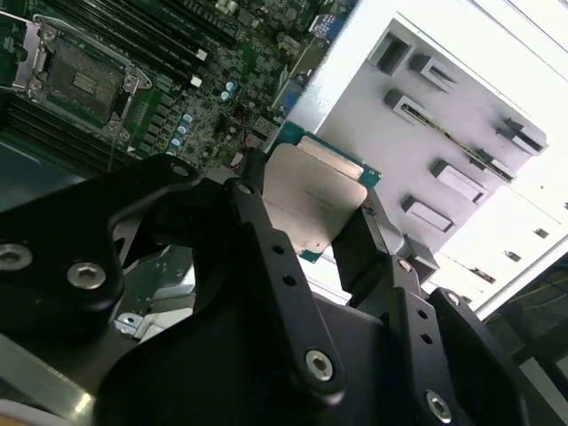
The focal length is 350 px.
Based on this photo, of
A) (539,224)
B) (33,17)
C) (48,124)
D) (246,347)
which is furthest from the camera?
(539,224)

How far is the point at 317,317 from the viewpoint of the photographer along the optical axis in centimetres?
7.1

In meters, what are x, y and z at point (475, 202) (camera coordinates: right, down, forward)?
(0.199, -0.009, 0.361)

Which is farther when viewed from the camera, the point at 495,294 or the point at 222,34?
the point at 495,294

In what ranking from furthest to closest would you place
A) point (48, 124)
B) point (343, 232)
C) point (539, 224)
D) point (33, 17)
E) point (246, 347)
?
point (539, 224)
point (48, 124)
point (33, 17)
point (343, 232)
point (246, 347)

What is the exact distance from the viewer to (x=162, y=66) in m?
0.301

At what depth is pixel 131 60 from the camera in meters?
0.300

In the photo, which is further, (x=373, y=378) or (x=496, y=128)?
(x=496, y=128)

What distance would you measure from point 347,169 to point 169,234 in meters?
0.072

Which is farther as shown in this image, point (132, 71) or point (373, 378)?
point (132, 71)

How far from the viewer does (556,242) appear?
406 millimetres

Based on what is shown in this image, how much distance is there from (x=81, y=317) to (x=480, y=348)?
9.7 cm

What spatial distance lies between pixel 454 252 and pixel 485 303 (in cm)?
10.1

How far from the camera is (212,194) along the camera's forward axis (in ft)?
0.366

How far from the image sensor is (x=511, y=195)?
0.378 meters

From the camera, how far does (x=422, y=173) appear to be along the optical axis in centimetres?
35.9

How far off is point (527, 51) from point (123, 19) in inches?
13.73

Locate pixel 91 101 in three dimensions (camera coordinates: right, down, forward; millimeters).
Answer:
(-173, -99, 315)

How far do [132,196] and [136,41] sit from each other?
265 millimetres

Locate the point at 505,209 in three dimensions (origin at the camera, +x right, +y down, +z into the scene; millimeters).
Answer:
(247, -2, 386)

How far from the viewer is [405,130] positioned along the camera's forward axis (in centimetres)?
33.9

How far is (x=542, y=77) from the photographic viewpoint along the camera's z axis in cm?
31.9

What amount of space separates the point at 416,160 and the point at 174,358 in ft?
1.113
